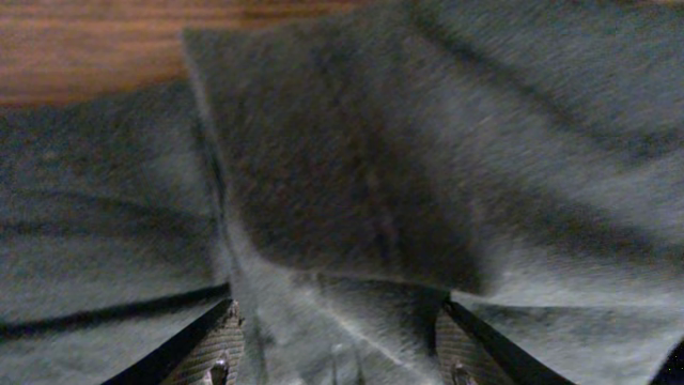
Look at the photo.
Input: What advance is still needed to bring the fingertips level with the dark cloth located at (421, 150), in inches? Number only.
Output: 0.7
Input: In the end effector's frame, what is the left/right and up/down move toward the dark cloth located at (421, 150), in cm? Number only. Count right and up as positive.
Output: 2.2, 4.2
